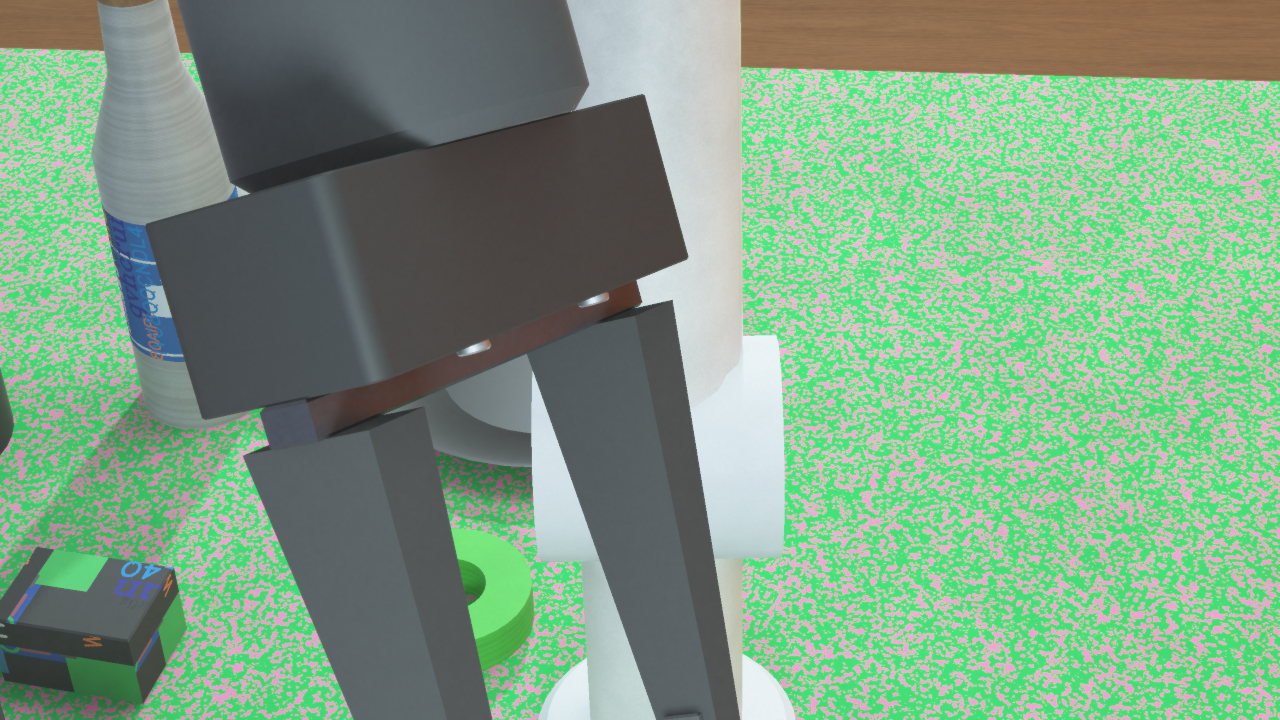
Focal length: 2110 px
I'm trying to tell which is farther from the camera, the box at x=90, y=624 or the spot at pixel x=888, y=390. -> the spot at pixel x=888, y=390
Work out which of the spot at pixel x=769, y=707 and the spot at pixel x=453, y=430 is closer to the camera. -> the spot at pixel x=769, y=707
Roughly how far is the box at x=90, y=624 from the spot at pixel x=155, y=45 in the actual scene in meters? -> 0.245 meters
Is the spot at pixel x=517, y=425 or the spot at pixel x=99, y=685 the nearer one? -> the spot at pixel x=99, y=685
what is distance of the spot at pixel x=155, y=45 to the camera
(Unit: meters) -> 0.896 meters
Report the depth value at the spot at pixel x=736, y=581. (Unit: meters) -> 0.736 meters
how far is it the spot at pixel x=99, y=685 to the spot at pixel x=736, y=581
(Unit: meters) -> 0.284 meters
